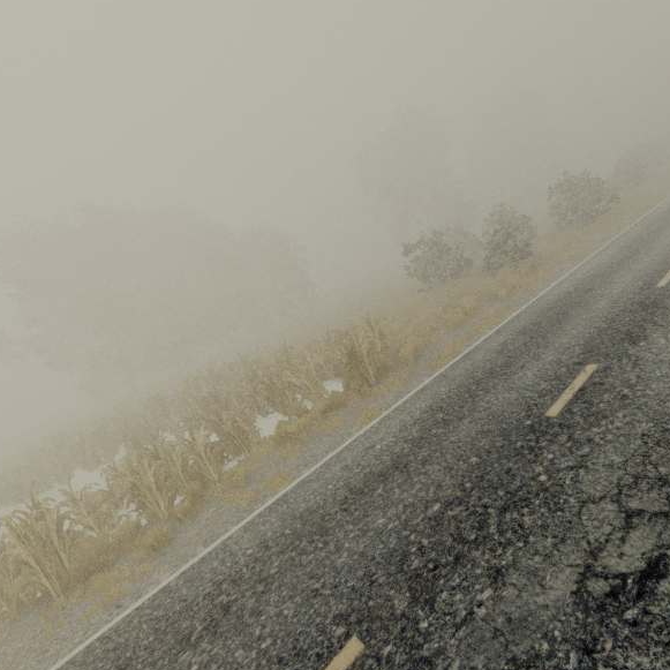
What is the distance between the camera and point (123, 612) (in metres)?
5.67

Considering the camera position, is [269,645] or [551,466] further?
[551,466]

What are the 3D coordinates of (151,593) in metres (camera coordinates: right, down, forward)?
(-2.85, 4.00, 5.83)

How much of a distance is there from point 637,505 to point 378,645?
2.89m

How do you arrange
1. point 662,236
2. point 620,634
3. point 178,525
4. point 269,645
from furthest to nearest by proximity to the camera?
point 662,236, point 178,525, point 269,645, point 620,634

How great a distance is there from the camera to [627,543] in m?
3.46

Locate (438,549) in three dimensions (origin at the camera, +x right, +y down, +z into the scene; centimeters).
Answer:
(117, 241, 423)

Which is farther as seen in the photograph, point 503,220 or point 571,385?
point 503,220

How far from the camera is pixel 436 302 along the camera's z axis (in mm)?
18814

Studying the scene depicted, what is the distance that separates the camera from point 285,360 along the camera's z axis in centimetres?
1411

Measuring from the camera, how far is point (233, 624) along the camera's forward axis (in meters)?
4.45

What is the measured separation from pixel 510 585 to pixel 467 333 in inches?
377

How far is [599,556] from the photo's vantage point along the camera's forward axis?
11.3ft

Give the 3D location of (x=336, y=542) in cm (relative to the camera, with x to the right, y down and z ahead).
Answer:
(1, 278, 504)

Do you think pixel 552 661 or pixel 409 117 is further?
pixel 409 117

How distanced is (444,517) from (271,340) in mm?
27622

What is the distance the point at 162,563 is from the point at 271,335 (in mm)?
30363

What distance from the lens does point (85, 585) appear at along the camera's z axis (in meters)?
7.18

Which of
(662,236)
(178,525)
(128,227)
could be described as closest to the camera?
(178,525)

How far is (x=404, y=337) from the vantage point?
46.6ft

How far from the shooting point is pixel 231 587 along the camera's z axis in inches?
201
